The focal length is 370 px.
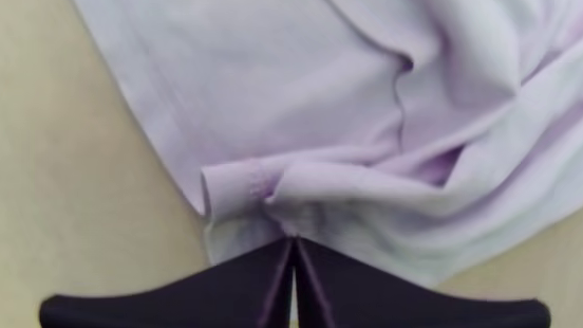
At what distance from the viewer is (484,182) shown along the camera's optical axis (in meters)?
0.132

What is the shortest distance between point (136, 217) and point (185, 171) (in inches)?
1.00

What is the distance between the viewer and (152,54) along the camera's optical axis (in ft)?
0.382

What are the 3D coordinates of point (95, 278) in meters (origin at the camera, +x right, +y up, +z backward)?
(-0.077, -0.046, -0.124)

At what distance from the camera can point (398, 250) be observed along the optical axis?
0.143 metres

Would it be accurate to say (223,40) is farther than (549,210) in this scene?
No

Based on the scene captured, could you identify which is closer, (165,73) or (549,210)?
(165,73)

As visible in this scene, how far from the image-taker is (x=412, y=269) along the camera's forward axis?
150 mm

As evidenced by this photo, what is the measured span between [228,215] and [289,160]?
2.9 centimetres

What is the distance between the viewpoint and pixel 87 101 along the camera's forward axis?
0.114m

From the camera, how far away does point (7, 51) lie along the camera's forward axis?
10.2 centimetres

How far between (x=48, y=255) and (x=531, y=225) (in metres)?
0.226

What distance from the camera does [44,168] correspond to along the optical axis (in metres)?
0.113

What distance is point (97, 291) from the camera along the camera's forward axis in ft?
0.410

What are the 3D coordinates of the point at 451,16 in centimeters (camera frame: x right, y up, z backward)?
(6.1, 5.6, -12.2)

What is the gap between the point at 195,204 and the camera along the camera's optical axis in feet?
0.422

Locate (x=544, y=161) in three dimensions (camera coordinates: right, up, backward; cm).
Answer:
(12.2, 0.0, -14.5)

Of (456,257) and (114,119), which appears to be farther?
(456,257)

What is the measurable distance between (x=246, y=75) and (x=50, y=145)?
0.255 feet

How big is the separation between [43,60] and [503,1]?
190mm
